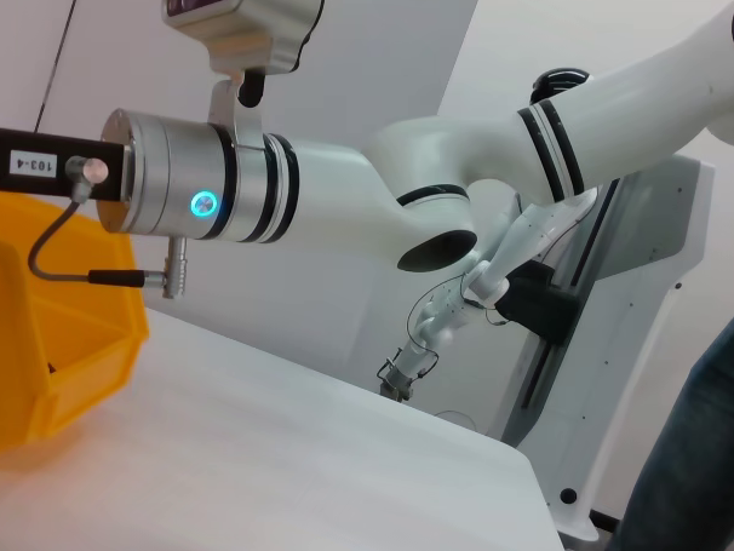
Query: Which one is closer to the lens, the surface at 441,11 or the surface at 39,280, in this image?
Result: The surface at 39,280
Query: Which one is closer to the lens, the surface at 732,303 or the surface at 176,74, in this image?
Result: The surface at 176,74
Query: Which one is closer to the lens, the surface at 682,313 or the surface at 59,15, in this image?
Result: The surface at 59,15
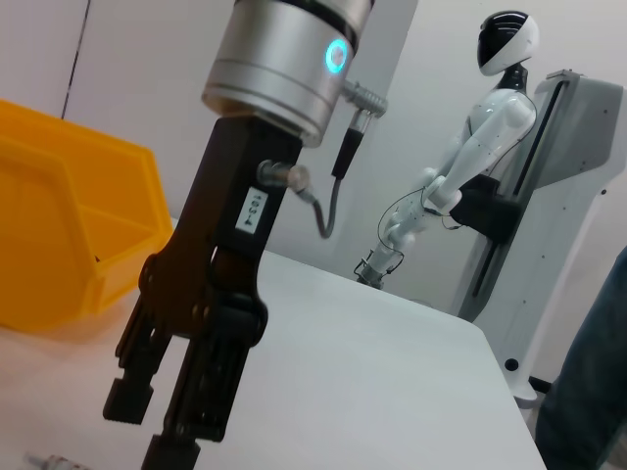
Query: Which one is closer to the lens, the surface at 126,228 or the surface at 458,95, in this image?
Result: The surface at 126,228
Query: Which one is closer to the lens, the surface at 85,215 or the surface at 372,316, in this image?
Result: The surface at 85,215
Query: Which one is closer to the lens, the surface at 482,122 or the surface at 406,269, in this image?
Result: The surface at 482,122
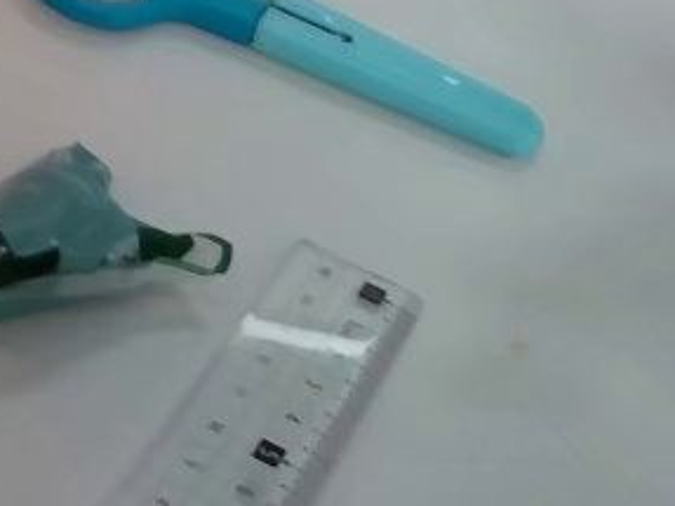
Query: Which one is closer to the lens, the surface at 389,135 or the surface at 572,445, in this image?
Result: The surface at 572,445
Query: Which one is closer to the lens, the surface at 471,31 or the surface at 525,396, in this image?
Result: The surface at 525,396
